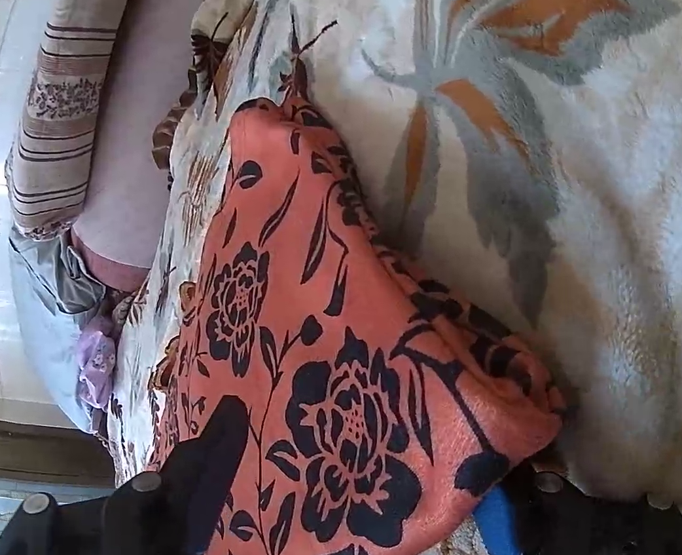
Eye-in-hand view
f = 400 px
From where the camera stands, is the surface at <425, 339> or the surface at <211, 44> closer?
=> The surface at <425, 339>.
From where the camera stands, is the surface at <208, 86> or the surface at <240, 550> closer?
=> The surface at <240, 550>.
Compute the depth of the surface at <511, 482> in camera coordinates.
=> 79 millimetres.
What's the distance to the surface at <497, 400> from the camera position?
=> 76 millimetres.
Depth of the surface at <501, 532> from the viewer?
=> 71 millimetres.
